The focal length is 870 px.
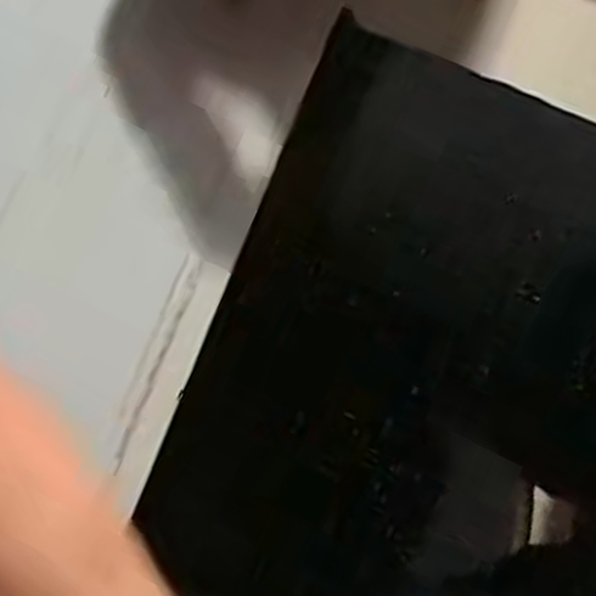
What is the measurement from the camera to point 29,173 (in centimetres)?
32.2

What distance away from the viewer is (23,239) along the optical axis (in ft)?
1.046

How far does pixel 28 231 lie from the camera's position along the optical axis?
12.61 inches

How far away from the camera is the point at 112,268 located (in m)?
0.333

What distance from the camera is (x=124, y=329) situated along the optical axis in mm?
332

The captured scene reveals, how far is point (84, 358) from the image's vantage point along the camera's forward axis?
0.320m

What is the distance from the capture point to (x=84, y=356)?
320mm
